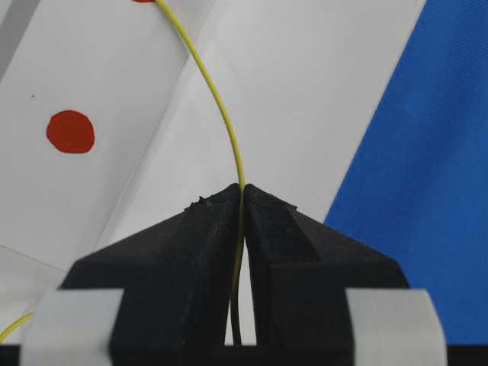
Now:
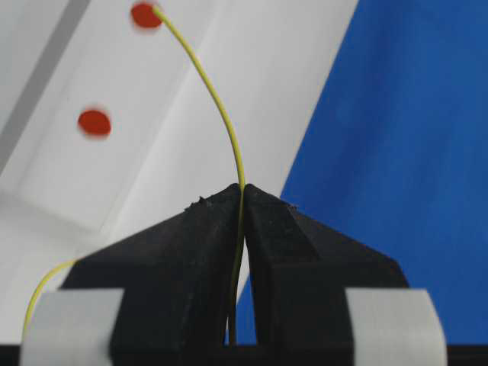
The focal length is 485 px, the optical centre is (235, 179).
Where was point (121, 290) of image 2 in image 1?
on the gripper
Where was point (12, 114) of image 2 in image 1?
out of view
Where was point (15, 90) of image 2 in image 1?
out of view
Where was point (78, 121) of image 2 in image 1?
[49, 127]
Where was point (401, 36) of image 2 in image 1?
out of view
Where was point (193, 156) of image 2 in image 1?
[210, 167]
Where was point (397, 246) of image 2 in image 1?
[470, 279]
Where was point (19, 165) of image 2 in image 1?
out of view
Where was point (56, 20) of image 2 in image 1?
out of view
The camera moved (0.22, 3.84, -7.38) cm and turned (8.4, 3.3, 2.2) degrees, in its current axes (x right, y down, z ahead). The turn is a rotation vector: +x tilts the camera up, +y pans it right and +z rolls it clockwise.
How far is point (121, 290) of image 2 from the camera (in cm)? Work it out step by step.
Match in image 1: it moves with the camera, so can't triangulate
Depth ≈ 6.9 cm
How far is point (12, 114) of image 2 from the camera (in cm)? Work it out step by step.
Match in image 1: out of view, so can't triangulate
Depth ≈ 25.1 cm
